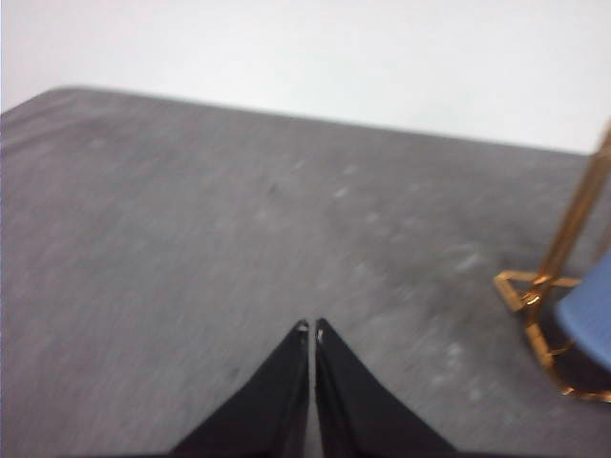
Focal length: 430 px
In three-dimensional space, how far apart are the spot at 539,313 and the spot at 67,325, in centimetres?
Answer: 34.9
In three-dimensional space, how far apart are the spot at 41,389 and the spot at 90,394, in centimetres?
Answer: 2.6
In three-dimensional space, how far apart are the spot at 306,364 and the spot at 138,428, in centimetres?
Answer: 16.6
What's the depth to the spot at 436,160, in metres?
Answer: 0.622
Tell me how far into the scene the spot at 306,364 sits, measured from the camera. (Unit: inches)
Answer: 4.1
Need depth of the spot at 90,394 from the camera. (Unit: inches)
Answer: 9.4
